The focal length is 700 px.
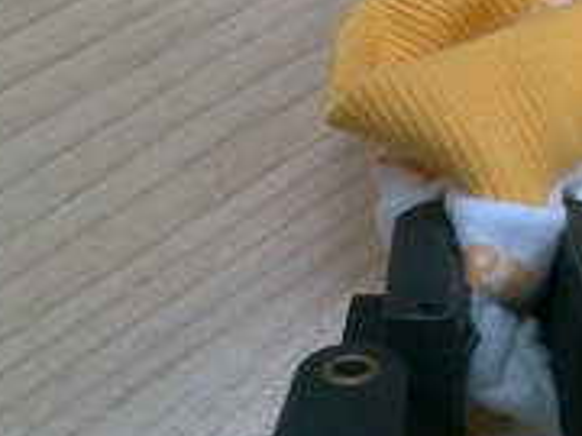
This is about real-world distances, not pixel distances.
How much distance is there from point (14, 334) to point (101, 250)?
19 millimetres

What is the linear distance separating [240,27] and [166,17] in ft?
0.050

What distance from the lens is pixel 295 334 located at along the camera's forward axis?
119 mm

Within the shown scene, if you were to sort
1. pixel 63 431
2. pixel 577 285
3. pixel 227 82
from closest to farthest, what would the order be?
1. pixel 577 285
2. pixel 63 431
3. pixel 227 82

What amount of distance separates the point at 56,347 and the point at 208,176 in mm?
38

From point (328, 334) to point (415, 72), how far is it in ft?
0.169

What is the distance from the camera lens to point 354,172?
13.2 cm

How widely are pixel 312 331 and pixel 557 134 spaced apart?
0.055 metres

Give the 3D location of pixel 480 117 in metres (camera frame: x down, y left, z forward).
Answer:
(-0.012, -0.023, 0.082)

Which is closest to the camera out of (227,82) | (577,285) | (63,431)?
(577,285)

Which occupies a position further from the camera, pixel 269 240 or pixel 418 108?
pixel 269 240

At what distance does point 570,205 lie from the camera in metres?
0.085

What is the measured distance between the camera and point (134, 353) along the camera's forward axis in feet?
0.393

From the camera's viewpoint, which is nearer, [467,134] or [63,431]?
[467,134]

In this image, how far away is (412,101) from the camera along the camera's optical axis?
8.3cm

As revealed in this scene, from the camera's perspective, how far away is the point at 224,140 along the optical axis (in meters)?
0.137

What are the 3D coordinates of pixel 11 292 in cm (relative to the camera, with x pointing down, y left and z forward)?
(1.2, 4.5, 12.7)

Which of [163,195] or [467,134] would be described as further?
[163,195]

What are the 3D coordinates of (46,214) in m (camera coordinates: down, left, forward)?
(-0.001, 0.041, 0.133)

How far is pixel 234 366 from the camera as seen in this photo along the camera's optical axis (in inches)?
4.62

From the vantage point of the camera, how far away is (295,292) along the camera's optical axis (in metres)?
0.122

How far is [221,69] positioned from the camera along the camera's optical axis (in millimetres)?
144

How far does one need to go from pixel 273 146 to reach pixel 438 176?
5.0cm
